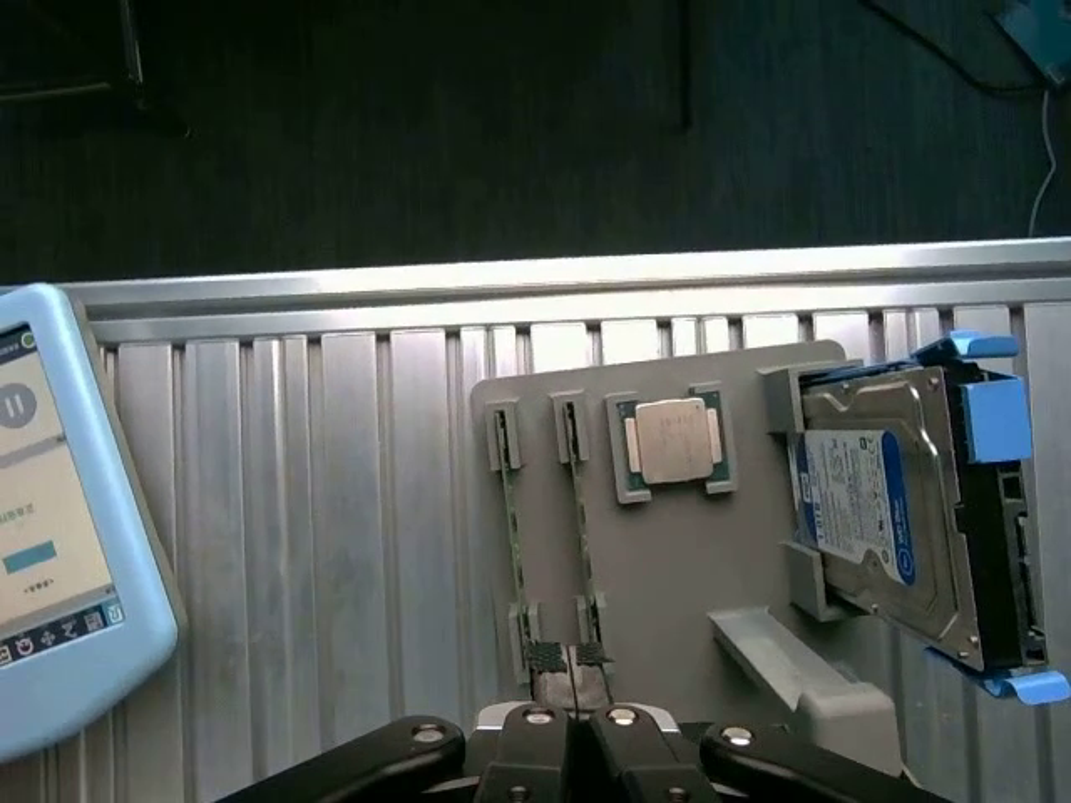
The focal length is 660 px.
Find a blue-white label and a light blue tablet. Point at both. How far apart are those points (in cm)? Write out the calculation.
Blue-white label: pixel (849, 469), depth ~ 28.5 cm
Light blue tablet: pixel (91, 611), depth ~ 33.2 cm
Offset in the image plane ~ 37.1 cm
Depth offset = 33.2 - 28.5 = 4.7 cm
Total distance = sqrt(offset in the image plane**2 + depth offset**2) = sqrt(37.1**2 + 4.7**2) = 37.4 cm
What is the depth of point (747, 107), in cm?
125.9
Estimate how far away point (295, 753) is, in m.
0.36
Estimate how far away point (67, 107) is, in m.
1.27
